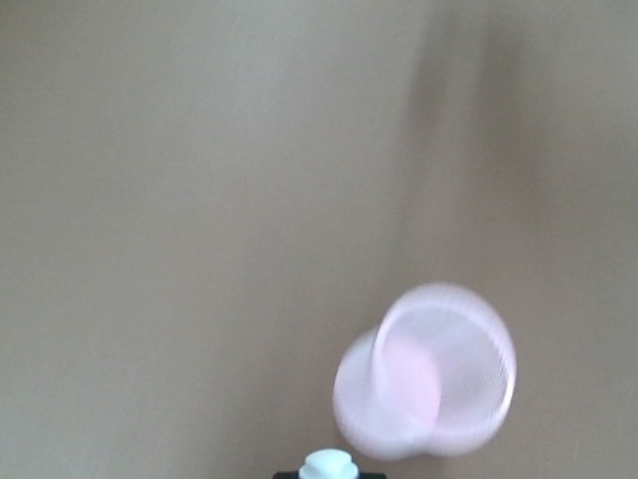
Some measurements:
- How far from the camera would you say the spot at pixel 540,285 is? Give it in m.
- Maybe 0.477 meters.
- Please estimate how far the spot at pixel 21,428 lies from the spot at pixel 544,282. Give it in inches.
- Roughly 15.5 inches.
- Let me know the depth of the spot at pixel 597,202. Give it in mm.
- Depth: 532 millimeters.
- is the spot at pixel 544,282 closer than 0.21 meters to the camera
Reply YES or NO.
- NO
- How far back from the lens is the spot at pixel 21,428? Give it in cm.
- Looks like 34.3 centimeters.
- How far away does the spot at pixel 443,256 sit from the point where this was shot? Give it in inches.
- About 18.3 inches.
